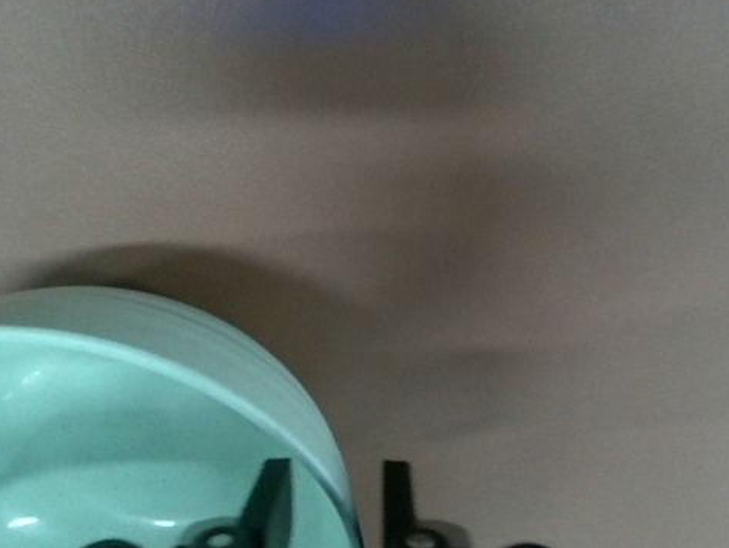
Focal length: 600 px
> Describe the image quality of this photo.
The image is grainy and rather soft, with dim lighting and blurred shadows.
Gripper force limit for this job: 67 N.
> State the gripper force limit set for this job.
67 N
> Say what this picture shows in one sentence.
A shiny mint-green bowl is partly in view at the lower left on a plain greyish-brown surface, with dark gripper fingers at the bottom edge.
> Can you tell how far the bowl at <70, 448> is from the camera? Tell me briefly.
In this image, the depth of the bowl at <70, 448> is roughly 6.9 inches.
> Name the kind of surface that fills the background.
A plain, greyish-brown flat surface
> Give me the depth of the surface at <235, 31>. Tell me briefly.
The distance between the lens and the surface at <235, 31> is 5.4 inches.
